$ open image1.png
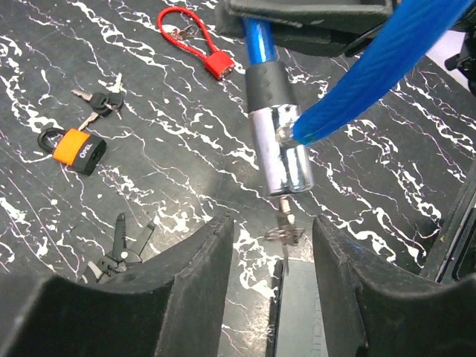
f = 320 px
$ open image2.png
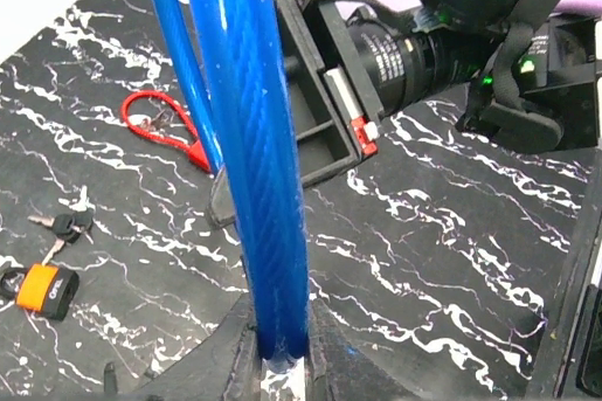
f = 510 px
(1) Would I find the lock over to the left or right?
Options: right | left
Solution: left
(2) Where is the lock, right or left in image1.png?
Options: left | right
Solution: left
